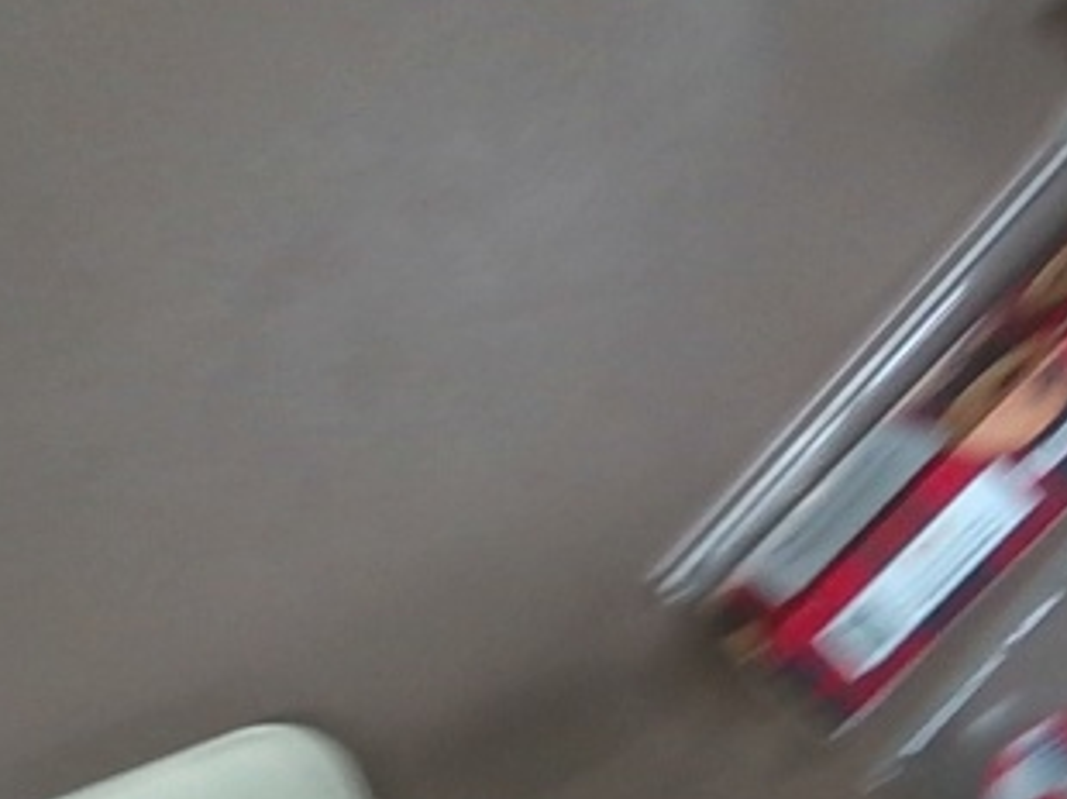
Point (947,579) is 11.1 cm above the tabletop.
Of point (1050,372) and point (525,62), point (525,62) is lower.
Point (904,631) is 11.0 cm above the tabletop.
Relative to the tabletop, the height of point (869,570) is 11.2 cm.
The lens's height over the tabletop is 52.1 cm.
